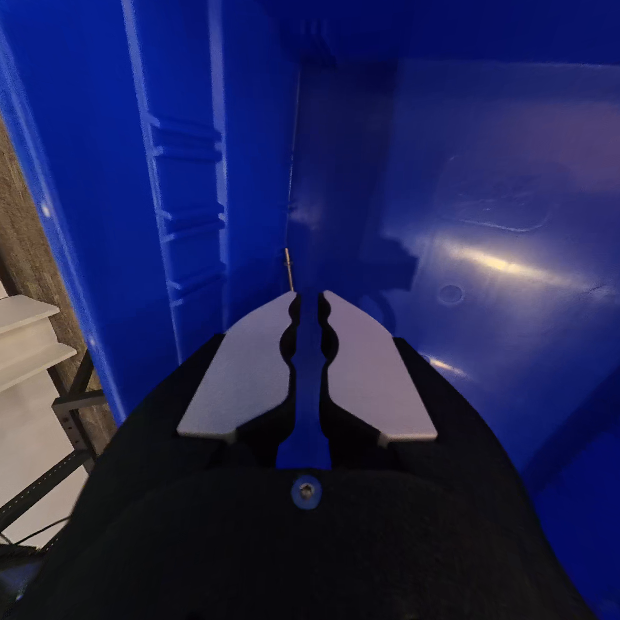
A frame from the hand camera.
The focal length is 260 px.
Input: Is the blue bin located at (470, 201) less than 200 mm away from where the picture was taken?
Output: yes
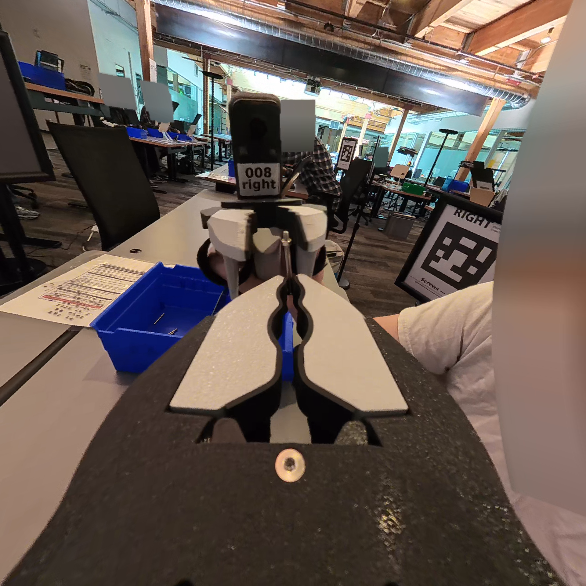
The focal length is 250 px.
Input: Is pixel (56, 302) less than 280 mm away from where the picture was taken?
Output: no
